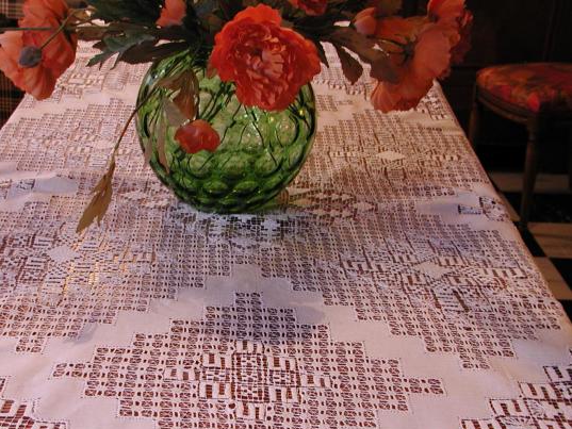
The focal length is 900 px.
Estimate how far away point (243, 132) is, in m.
1.319
